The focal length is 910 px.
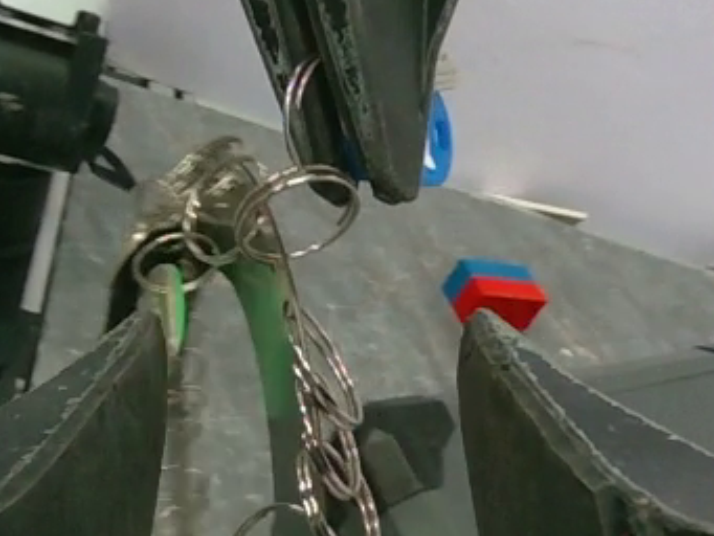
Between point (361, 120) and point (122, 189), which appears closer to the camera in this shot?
point (361, 120)

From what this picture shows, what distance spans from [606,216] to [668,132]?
0.11 m

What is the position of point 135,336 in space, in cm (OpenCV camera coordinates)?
(-3.2, 1.0, 12.8)

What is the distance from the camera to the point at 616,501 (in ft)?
0.25

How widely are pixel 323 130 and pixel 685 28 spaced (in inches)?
30.31

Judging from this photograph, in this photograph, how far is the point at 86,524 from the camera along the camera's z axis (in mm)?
98

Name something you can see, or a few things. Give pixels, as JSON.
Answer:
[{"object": "chain", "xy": [319, 444]}]

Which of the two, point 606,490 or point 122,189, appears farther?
point 122,189

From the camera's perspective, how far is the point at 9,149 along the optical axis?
42.0cm

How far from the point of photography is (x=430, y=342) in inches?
24.70

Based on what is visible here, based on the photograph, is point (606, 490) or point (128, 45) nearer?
point (606, 490)

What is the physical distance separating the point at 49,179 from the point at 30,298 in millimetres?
67

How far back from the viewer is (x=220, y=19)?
0.77m

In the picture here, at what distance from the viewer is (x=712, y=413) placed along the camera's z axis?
0.51 meters

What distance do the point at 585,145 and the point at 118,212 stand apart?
507 mm

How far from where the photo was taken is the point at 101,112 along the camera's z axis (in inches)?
17.26

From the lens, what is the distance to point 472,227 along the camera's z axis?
776 millimetres

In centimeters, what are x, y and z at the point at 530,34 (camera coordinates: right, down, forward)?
(15.6, -21.1, 81.3)
